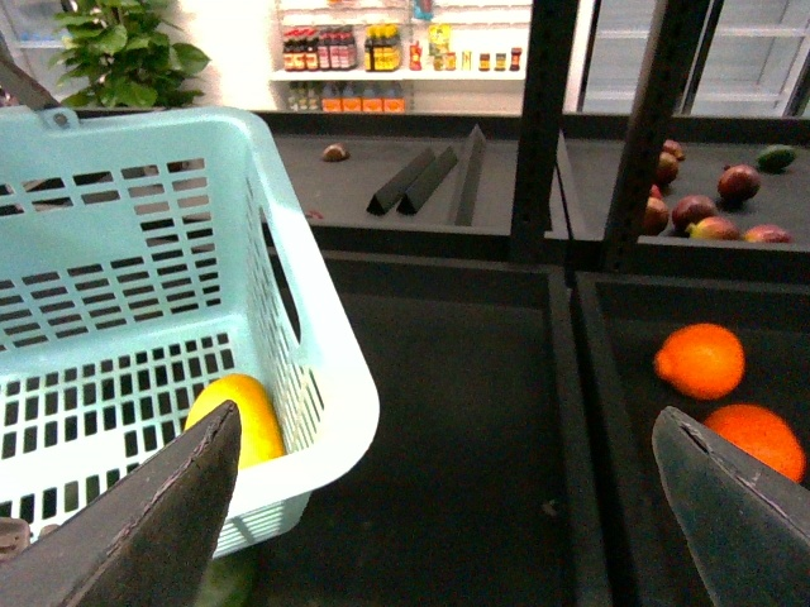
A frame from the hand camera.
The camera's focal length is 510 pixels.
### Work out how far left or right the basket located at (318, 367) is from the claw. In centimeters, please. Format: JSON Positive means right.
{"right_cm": -5.0}

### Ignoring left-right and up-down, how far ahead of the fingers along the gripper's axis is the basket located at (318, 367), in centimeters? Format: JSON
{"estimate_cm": 12.1}

